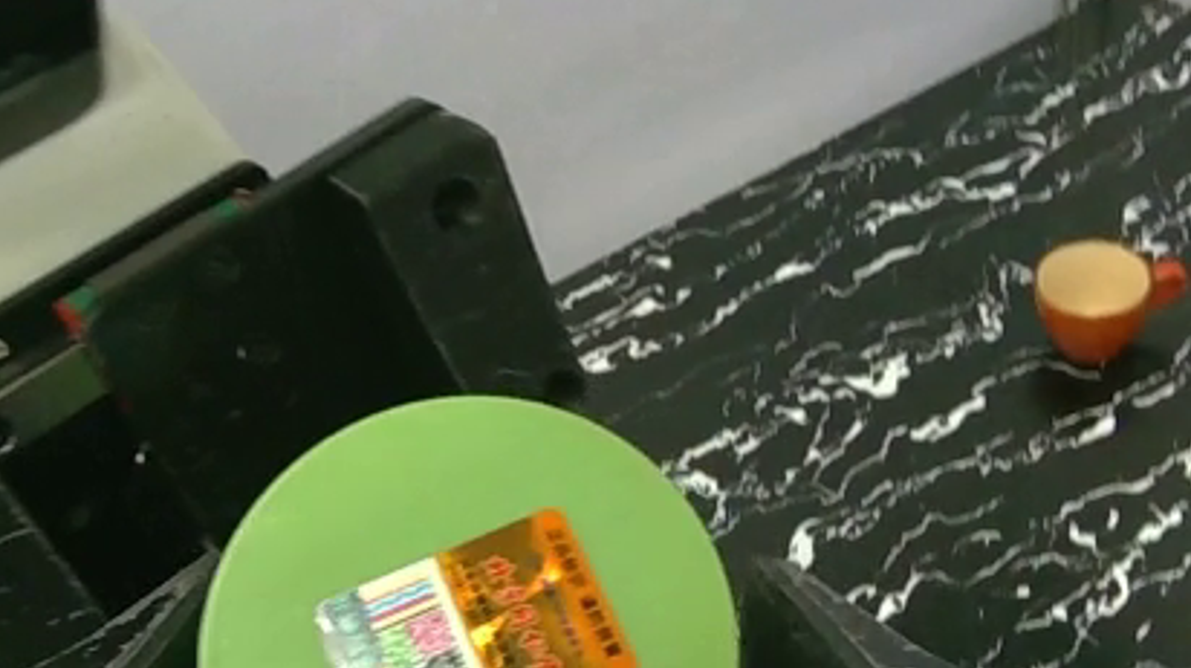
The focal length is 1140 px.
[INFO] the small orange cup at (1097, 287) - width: 6.7 centimetres
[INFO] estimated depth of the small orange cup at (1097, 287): 65.8 centimetres
